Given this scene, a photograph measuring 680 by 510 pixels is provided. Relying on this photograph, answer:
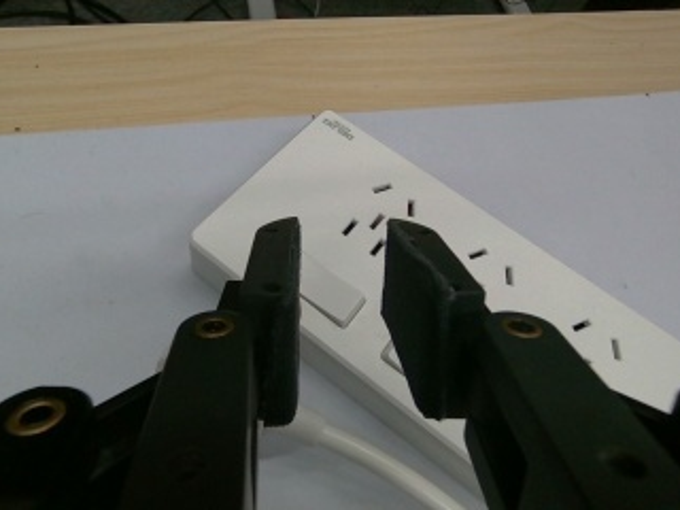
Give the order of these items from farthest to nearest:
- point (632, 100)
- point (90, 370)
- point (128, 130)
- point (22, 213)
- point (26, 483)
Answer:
point (632, 100)
point (128, 130)
point (22, 213)
point (90, 370)
point (26, 483)

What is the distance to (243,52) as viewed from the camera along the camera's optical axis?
0.27 metres

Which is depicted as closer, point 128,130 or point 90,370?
point 90,370

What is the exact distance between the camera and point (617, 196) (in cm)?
23.6

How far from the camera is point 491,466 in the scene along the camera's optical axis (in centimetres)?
7.2

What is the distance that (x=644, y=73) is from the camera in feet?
1.06

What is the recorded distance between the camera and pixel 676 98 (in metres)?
0.28

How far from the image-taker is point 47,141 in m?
0.20

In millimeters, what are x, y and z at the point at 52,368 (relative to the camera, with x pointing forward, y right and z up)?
(153, -100, -39)

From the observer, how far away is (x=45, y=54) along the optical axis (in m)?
0.24

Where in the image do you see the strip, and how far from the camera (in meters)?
[500,277], 0.173 meters

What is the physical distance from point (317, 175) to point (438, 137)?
84mm

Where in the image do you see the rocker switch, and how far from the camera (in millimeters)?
[330,296], 156 millimeters

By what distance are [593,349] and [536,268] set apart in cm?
3.4

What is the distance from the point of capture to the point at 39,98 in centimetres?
23.0

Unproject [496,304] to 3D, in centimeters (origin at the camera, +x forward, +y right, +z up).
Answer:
(16.7, 5.5, -1.8)

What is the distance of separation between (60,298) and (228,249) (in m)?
0.07

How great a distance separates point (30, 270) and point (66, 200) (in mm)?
33

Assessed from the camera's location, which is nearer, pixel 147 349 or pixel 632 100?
pixel 147 349
